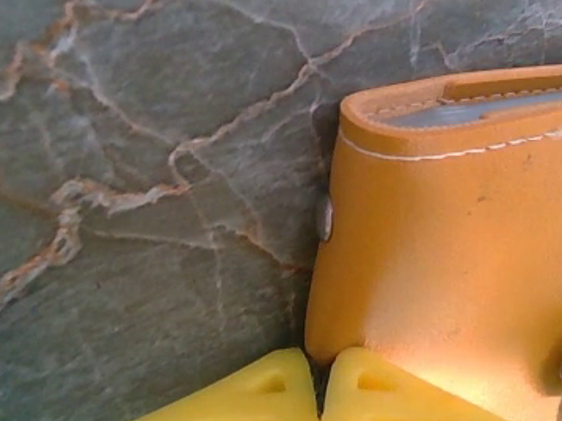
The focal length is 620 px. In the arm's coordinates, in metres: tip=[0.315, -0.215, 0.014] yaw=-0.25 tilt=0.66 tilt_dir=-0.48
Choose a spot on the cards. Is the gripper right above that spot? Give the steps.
Cards: pixel (451, 113)
Spot straight below the gripper: (296, 358)
Error right in the image: about 0.018 m
Error up in the image: about 0.043 m
Image right, in the arm's axes = (cos(yaw), sin(yaw)) = (cos(-0.25), sin(-0.25)) = (0.969, -0.247)
Image up, in the arm's axes = (-sin(yaw), cos(yaw)) = (0.247, 0.969)
Move = error right * image right + error up * image up = 0.018 * (0.969, -0.247) + 0.043 * (0.247, 0.969) = (0.028, 0.037) m
Target = tip + move = (0.315, -0.215) + (0.028, 0.037) = (0.343, -0.178) m
Distance to move = sqrt(0.028^2 + 0.037^2) = 0.046 m
Lined up (within 0.02 m)? 0.046 >= 0.02, so no
